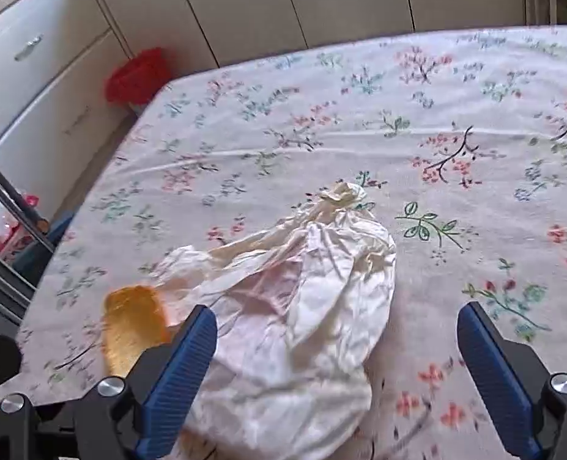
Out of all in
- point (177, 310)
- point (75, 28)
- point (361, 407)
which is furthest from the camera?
point (75, 28)

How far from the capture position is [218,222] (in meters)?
0.243

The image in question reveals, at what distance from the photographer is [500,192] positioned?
0.582ft

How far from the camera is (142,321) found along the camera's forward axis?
19.0 centimetres

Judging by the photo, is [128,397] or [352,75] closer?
[128,397]

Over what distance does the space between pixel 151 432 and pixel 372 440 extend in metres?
0.097

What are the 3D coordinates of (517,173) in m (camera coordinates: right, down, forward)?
(0.130, -0.031, 0.180)

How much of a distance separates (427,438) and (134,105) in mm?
1418

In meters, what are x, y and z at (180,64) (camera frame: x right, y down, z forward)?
(-0.431, -0.650, 1.365)

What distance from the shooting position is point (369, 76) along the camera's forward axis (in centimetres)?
29.1

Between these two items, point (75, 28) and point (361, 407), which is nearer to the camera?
point (361, 407)

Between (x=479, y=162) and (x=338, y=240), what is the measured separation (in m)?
0.109

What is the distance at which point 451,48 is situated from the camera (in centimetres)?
27.9

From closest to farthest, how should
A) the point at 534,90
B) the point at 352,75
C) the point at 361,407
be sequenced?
the point at 361,407, the point at 534,90, the point at 352,75

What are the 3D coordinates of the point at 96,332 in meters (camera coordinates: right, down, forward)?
(-0.126, 0.068, 0.223)

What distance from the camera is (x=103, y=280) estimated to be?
25.2 centimetres

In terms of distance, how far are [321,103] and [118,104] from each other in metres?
1.331

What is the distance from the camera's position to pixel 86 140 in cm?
123.2

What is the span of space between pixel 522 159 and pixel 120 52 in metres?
1.556

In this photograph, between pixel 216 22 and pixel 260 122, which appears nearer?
pixel 260 122

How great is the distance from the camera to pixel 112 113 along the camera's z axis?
1.327m

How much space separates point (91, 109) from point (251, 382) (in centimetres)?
139.9

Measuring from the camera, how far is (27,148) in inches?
39.36
